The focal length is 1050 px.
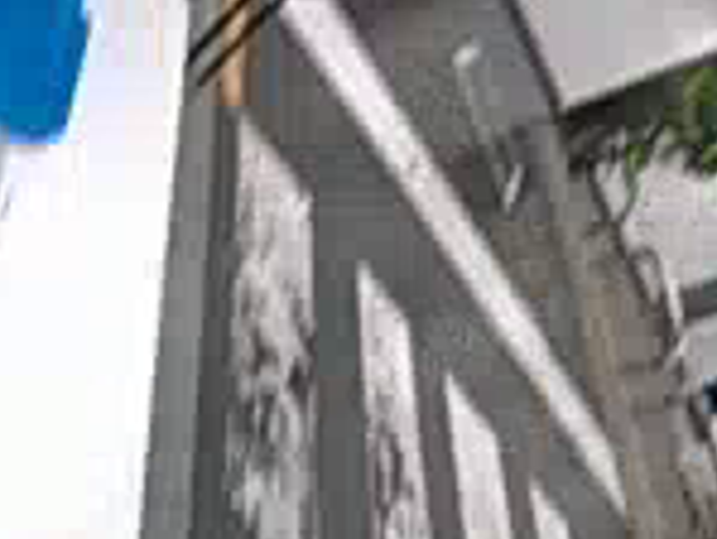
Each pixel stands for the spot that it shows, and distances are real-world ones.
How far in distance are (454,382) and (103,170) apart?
3527mm

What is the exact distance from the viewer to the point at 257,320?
2703 millimetres

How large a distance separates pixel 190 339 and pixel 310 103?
1.557m

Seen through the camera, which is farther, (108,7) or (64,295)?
(108,7)

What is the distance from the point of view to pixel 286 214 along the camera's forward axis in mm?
3146

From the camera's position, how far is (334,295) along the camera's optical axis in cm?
327.9

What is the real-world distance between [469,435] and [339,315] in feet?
3.588

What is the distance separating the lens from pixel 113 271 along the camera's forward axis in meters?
0.676

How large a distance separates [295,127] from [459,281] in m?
1.581

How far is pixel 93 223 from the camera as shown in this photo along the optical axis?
67.2 centimetres

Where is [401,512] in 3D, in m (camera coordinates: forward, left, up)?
(3.146, -0.137, -0.727)

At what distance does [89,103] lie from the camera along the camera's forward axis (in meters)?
0.720

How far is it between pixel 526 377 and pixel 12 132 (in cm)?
497.2

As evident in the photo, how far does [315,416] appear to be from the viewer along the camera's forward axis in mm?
2803

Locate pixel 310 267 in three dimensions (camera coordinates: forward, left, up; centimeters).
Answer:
(315.4, 13.2, 0.8)

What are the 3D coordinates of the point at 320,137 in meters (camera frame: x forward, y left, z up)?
(3.693, 0.123, 0.462)

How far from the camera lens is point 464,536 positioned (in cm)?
357.2

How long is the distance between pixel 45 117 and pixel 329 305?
2.673m

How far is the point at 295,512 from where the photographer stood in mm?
2515
